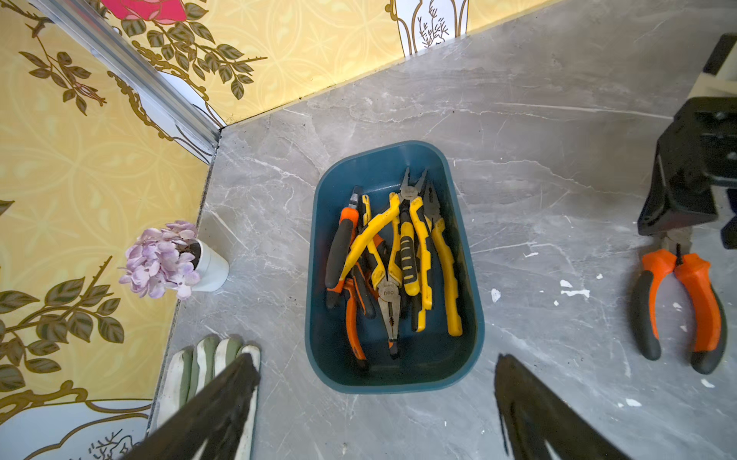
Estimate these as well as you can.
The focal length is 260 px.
[INFO] axial distance tip to the storage box at (317, 246) (centimeters): 19
[INFO] the storage box at (317, 246) lateral side: left
